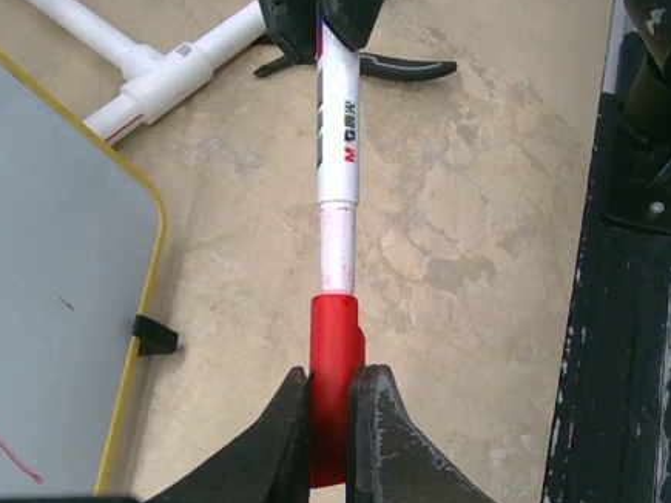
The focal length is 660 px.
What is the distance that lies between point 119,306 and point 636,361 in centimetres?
31.6

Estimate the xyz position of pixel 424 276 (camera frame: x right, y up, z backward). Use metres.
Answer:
(0.061, -0.017, -0.444)

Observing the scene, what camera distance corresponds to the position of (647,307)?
0.419 metres

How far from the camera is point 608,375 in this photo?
1.304ft

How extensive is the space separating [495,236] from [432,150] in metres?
0.087

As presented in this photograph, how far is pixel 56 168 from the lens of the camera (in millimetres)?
370

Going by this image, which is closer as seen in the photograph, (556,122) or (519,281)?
(519,281)

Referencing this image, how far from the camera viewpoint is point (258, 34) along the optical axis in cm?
55.7

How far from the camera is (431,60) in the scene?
0.551 metres

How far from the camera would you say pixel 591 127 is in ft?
1.665

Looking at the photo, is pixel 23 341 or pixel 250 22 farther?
pixel 250 22

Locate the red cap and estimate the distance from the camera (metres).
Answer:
(333,332), 0.147 metres

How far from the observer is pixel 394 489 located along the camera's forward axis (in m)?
0.078

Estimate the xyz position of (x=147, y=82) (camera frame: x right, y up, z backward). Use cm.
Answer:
(-13.8, 12.4, -50.2)

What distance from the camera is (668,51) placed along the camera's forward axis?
0.389m

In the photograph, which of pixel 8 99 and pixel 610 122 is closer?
pixel 8 99

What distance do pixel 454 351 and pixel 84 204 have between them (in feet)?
0.774

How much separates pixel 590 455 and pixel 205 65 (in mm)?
390
